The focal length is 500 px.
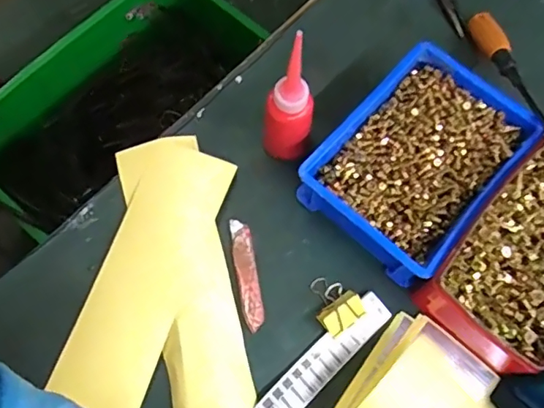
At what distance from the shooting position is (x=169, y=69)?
3.624 ft

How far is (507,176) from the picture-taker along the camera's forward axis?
44.7 centimetres

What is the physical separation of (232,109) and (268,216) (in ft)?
0.420

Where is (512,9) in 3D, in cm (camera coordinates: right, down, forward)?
(28.1, -22.7, 58.5)

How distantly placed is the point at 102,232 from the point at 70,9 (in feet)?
4.150

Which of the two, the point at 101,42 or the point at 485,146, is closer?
the point at 485,146

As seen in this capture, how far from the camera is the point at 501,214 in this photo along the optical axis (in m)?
0.439

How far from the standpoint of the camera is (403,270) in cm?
46.3

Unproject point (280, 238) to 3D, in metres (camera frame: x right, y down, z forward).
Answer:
(0.008, 0.034, 0.489)

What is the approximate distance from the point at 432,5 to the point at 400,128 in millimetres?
208

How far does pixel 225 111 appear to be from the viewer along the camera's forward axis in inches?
21.22

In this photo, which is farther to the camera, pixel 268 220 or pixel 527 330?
pixel 268 220

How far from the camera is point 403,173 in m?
0.473

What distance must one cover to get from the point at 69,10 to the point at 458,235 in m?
1.447

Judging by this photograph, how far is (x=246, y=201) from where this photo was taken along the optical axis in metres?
0.501

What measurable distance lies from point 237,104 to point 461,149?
23.4cm

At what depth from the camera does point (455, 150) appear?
47.5cm

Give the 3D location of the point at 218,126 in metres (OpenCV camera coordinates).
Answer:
(-0.057, -0.082, 0.536)

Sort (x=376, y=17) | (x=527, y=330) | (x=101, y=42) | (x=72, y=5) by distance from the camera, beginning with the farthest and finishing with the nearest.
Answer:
(x=72, y=5) > (x=101, y=42) > (x=376, y=17) > (x=527, y=330)

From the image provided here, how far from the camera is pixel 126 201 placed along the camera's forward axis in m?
0.487

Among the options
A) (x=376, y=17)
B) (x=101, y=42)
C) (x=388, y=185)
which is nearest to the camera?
(x=388, y=185)

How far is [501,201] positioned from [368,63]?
0.218 metres

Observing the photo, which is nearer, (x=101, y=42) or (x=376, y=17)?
(x=376, y=17)
